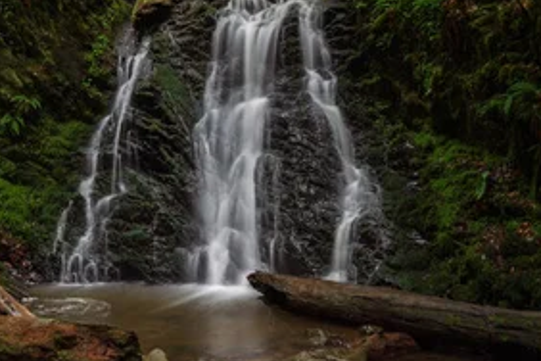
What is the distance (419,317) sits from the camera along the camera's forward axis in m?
6.25

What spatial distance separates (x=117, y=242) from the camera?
9.07 m

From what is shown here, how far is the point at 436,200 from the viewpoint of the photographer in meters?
8.21

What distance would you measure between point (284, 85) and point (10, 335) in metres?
7.53

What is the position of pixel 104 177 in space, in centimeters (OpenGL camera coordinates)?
(-289, 7, -988)

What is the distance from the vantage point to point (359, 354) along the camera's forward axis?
5346mm

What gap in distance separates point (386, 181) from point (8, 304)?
5717mm

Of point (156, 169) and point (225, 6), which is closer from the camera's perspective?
point (156, 169)

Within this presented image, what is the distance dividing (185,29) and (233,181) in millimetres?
4116

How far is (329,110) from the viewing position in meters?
10.5

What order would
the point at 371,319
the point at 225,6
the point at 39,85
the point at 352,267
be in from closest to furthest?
1. the point at 371,319
2. the point at 352,267
3. the point at 39,85
4. the point at 225,6

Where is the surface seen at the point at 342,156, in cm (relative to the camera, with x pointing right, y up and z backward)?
(120, 44, -982)

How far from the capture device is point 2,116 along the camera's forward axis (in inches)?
359

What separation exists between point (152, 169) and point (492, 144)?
5.45 metres

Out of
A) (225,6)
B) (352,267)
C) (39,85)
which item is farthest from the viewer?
(225,6)

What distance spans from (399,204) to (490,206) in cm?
149

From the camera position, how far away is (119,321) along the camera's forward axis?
691 cm

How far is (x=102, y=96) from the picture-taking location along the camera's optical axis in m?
10.9

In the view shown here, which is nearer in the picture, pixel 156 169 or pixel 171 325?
pixel 171 325

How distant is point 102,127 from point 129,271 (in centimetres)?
305

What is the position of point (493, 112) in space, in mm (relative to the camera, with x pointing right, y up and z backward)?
(2955, 933, -7747)

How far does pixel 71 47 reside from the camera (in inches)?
427
